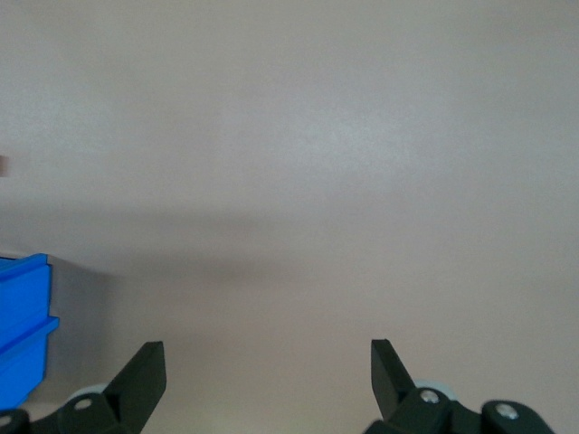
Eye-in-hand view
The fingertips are 0.46 m off the table.
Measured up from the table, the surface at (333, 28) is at 0.00 m.
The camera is 0.61 m above the table.
